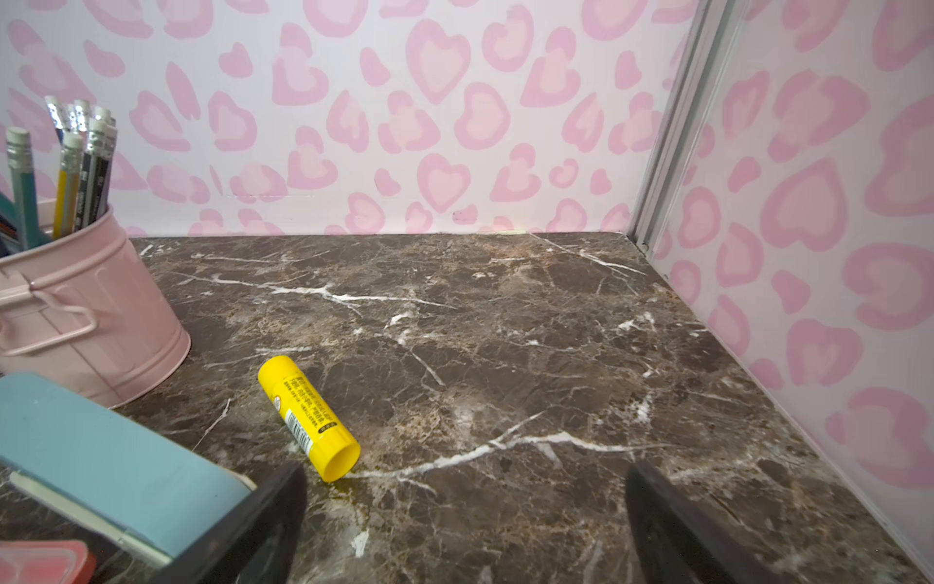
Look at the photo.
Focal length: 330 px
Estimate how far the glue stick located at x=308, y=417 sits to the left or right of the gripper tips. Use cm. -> left by 9.9
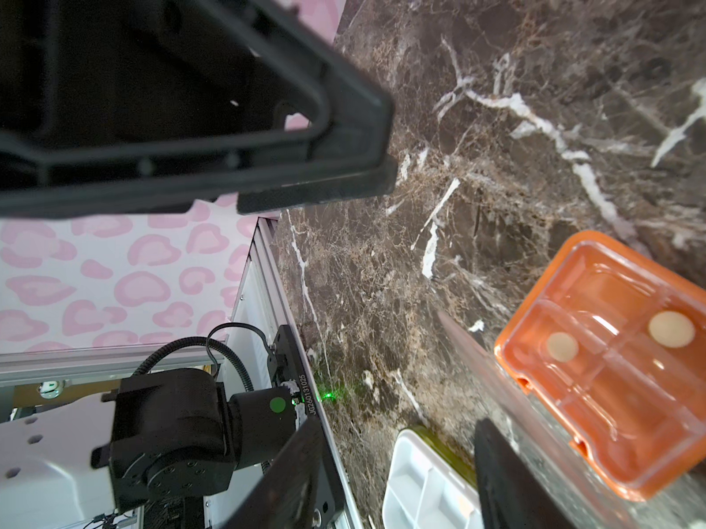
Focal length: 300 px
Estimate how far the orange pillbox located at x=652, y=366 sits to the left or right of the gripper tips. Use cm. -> right by 8.6
